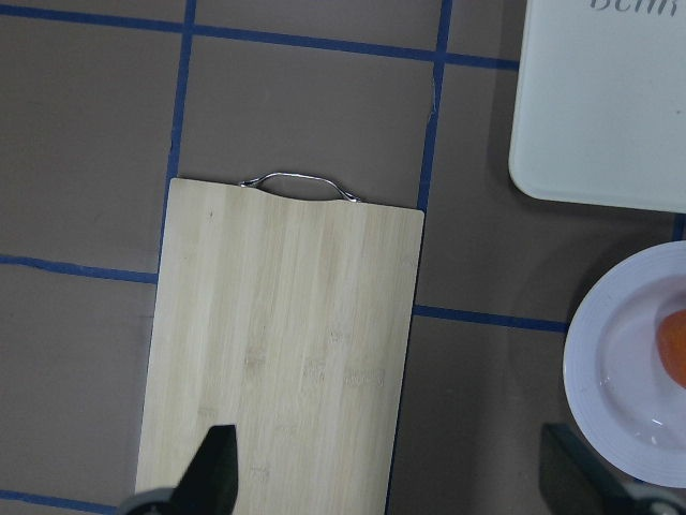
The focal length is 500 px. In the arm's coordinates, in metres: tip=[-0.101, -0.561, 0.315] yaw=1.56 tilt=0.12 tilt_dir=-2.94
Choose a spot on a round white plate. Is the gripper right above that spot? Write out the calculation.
Round white plate: at (627, 407)
Spot straight below the gripper: (370, 320)
Gap right in the image ≈ 0.239 m
Gap up in the image ≈ -0.084 m
Image right, in the arm's axes = (cos(yaw), sin(yaw)) = (cos(1.56), sin(1.56)) = (0.011, 1.000)
Image up, in the arm's axes = (-sin(yaw), cos(yaw)) = (-1.000, 0.011)
Move = gap right * image right + gap up * image up = 0.239 * (0.011, 1.000) + (-0.084) * (-1.000, 0.011) = (0.087, 0.238) m
New position = tip + move = (-0.101, -0.561) + (0.087, 0.238) = (-0.014, -0.323) m
Length of the move = sqrt(0.087^2 + 0.238^2) = 0.253 m
Lined up (within 0.02 m)? 0.253 >= 0.02, so no
